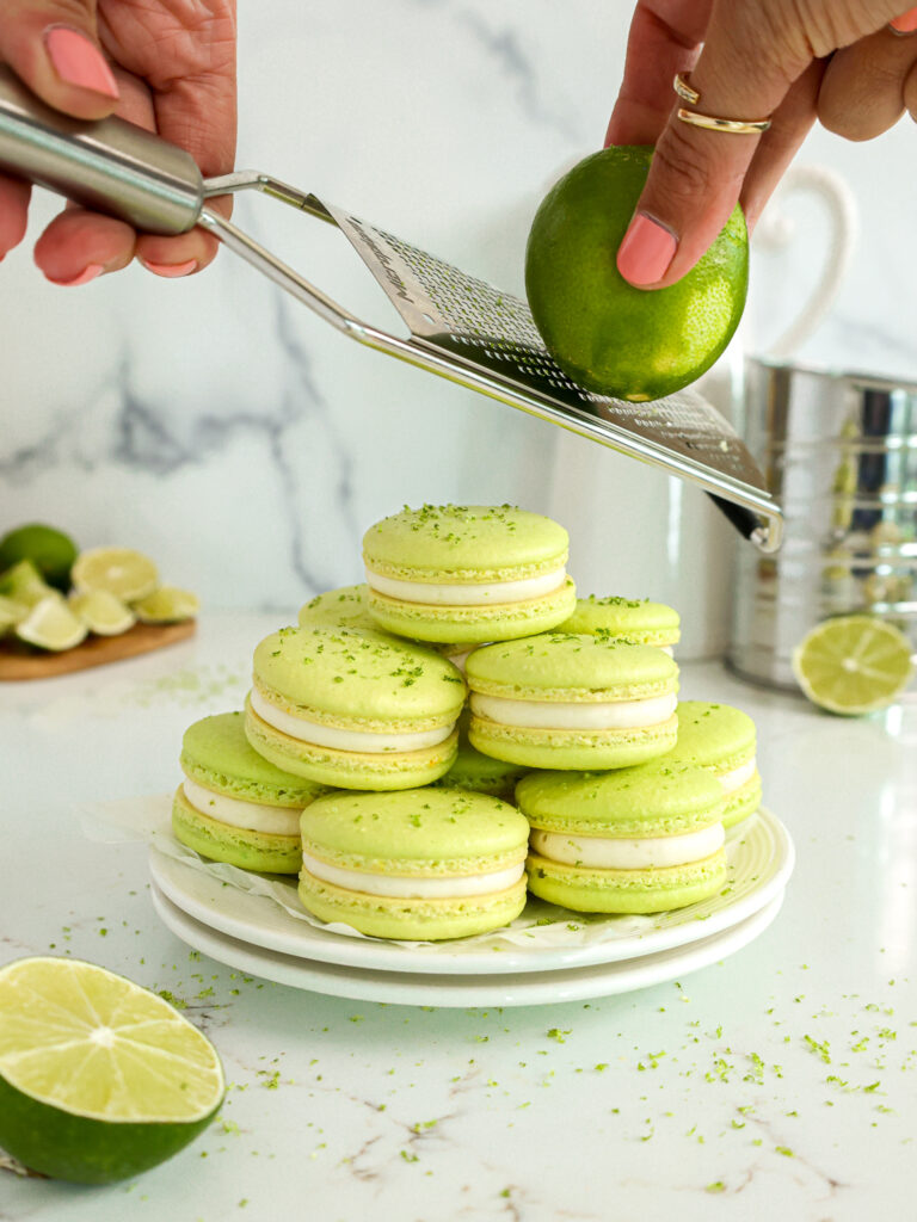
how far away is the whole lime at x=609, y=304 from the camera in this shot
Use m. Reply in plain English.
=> Measured from the camera, the whole lime at x=609, y=304 is 0.405 metres away.
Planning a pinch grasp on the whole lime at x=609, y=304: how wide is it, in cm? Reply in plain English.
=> To fit around the whole lime at x=609, y=304, the fingers should spread 5.2 centimetres.
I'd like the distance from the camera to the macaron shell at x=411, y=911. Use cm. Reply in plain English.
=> The range from the camera to the macaron shell at x=411, y=911 is 40.0 centimetres.
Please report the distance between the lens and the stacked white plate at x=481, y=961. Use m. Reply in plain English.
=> From where the picture was taken, the stacked white plate at x=481, y=961 is about 0.388 metres away.
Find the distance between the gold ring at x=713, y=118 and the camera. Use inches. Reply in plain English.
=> From the viewpoint of this photo, the gold ring at x=713, y=118 is 15.4 inches away.
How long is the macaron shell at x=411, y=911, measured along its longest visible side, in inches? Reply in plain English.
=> In real life, the macaron shell at x=411, y=911 is about 1.8 inches long.
